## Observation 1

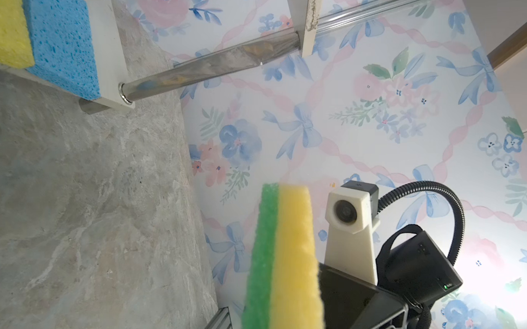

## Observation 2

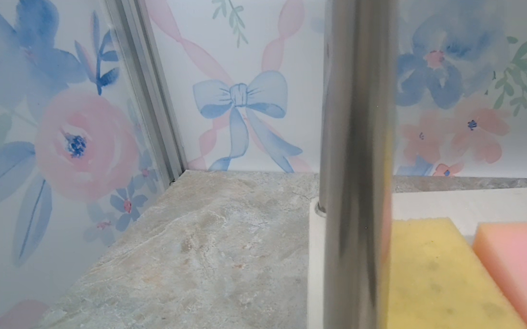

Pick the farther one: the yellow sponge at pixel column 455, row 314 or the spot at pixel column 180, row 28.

spot at pixel column 180, row 28

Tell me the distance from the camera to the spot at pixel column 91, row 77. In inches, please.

17.7

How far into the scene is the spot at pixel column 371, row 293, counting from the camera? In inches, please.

3.0

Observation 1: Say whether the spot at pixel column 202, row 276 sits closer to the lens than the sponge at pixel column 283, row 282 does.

Nope

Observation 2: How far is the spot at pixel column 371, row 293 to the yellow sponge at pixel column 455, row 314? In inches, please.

3.4

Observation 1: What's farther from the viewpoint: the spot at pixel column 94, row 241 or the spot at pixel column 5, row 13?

spot at pixel column 94, row 241

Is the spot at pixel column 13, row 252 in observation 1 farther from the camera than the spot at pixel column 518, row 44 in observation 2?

Nope

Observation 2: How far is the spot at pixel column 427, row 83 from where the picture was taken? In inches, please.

16.6

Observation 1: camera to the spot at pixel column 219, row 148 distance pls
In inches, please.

33.3

